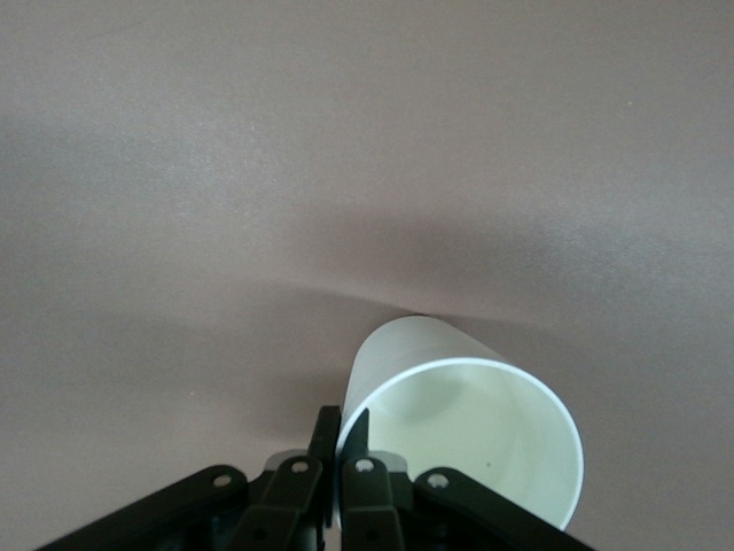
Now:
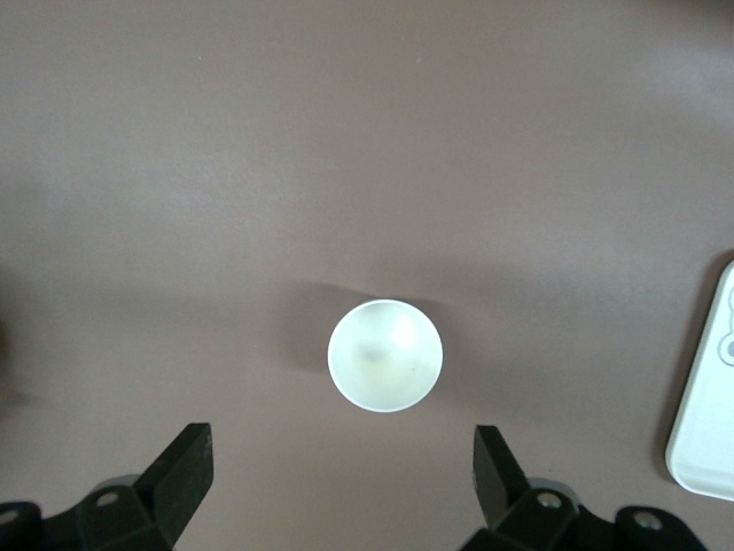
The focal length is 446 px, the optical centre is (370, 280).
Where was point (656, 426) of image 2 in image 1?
out of view
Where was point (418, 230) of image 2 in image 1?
[486, 191]
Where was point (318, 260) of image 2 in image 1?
[302, 244]
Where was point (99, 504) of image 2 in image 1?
on the gripper
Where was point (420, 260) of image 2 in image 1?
[488, 246]
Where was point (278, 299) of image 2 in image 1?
[230, 313]
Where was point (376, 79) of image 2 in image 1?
out of view
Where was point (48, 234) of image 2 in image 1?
out of view
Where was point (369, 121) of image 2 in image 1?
out of view
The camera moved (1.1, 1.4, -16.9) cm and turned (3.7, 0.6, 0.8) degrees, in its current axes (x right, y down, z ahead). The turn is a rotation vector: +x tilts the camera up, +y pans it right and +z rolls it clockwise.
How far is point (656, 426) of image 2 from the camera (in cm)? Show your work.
Same point in image 1: out of view, so can't triangulate
Estimated depth ≈ 40.0 cm
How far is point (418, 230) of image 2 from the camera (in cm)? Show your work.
Same point in image 1: (486, 191)
Lens distortion: small
Without the rotation = (486, 191) rotated by (-3.7, -0.6, -0.8) degrees = (479, 219)
Parallax in x = 479 - 418 = 61 px
Pixels from centre = 479 - 370 = 109 px
Depth = (focal length * move right - pixels from centre * move ahead) / parallax = (446 * 1.1 - 109 * (-16.9)) / 61 = (490.6 - (-1842.1)) / 61 = 2332.7 / 61 = 38.2 cm
